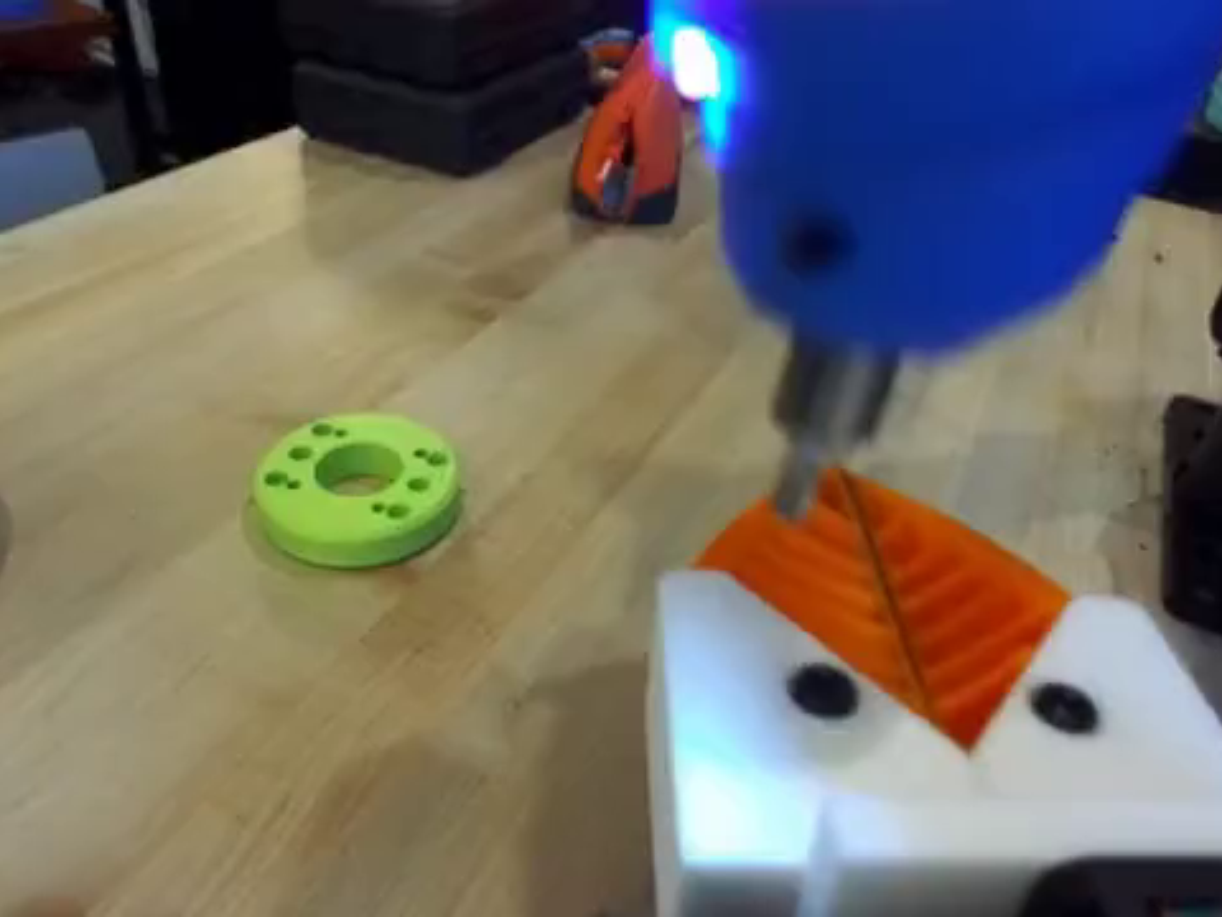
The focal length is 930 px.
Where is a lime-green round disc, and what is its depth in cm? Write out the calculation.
Position in the image: (355, 485)
Opposite edges: (253, 491), (459, 491)
Apparent size = 459 - 253 = 206 px
True size ~ 8.6 cm
Depth = focal length * true size / apparent size = 930 * 8.6 / 206 = 38.8 cm
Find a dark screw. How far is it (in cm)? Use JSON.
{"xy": [1062, 704], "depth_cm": 11.4}
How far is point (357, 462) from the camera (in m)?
0.429
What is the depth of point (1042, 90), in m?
0.070
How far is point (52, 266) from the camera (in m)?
0.566
